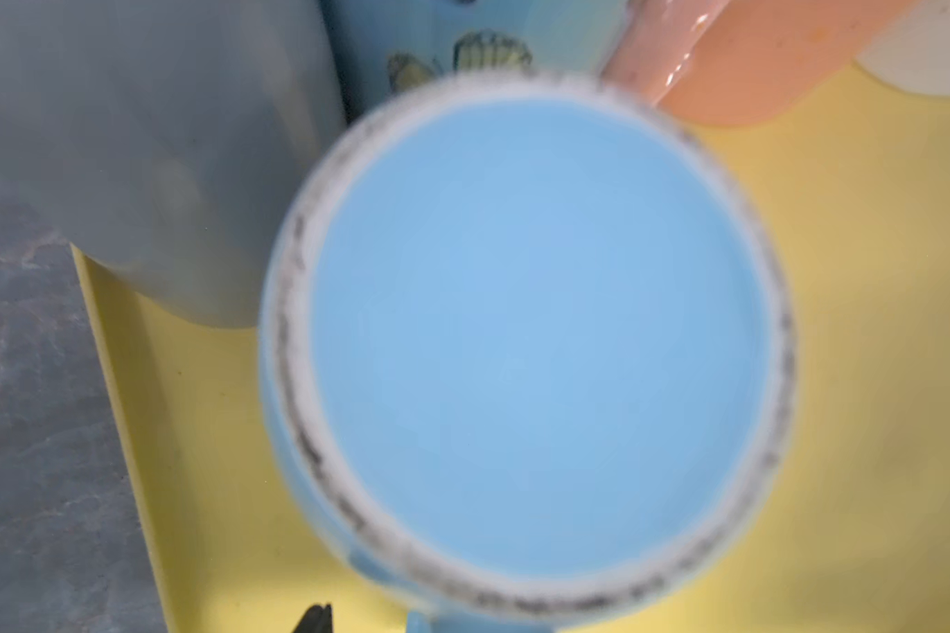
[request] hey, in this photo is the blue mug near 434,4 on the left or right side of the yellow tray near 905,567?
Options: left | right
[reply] left
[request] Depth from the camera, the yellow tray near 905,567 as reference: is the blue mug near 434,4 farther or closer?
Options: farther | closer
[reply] closer
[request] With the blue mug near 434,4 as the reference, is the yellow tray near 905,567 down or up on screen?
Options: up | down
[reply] down
